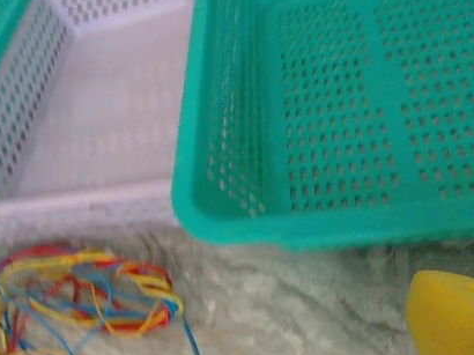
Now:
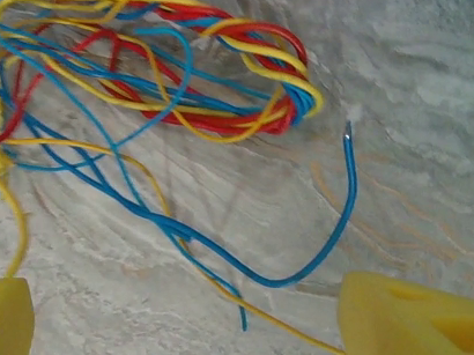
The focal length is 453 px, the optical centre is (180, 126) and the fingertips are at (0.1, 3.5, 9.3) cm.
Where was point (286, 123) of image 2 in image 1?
[166, 320]
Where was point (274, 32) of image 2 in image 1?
[151, 268]
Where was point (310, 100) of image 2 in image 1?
[175, 304]
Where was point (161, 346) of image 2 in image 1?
out of view
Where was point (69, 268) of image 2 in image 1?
out of view
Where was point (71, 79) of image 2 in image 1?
[47, 313]
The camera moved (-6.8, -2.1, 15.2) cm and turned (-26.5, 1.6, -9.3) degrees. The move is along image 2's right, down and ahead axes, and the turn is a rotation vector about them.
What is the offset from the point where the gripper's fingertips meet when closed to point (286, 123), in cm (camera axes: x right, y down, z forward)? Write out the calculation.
Match in image 1: (166, 320)
Lens distortion: small
With the camera's turn undone = (166, 320) rotated by (26.5, -1.6, 9.3) degrees = (142, 95)
Parallax in x = 142 - 286 = -144 px
Pixels from centre = 142 - 180 = -38 px
Depth = (focal length · move right - pixels from centre · move ahead) / parallax = (453 · (-6.8) - (-38) · 15.2) / (-144) = (-3080.4 - (-577.6)) / (-144) = -2502.8 / (-144) = 17.4 cm
Right of the camera = (x - centre x) · depth / focal length = (286 - 180) · 17.4 / 453 = 4.1 cm
Down from the camera = (y - centre y) · depth / focal length = (123 - 126) · 17.4 / 453 = -0.1 cm
Offset = (right, down, depth) - fingertips = (4.1, -0.1, 17.4) - (0.1, 3.5, 9.3) = (4.0, -3.6, 8.1) cm
Between the fingers? no
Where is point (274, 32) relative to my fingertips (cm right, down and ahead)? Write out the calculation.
Match in image 1: (151, 268)
Lens distortion: small
With the camera's turn undone = (151, 268) rotated by (26.5, -1.6, 9.3) degrees = (134, 47)
Parallax in x = 134 - 274 = -140 px
Pixels from centre = 134 - 180 = -46 px
Depth = (focal length · move right - pixels from centre · move ahead) / parallax = (453 · (-6.8) - (-46) · 15.2) / (-140) = (-3080.4 - (-699.2)) / (-140) = -2381.2 / (-140) = 17.0 cm
Right of the camera = (x - centre x) · depth / focal length = (274 - 180) · 17.0 / 453 = 3.5 cm
Down from the camera = (y - centre y) · depth / focal length = (32 - 126) · 17.0 / 453 = -3.5 cm
Offset = (right, down, depth) - fingertips = (3.5, -3.5, 17.0) - (0.1, 3.5, 9.3) = (3.4, -7.0, 7.7) cm
Between the fingers? no
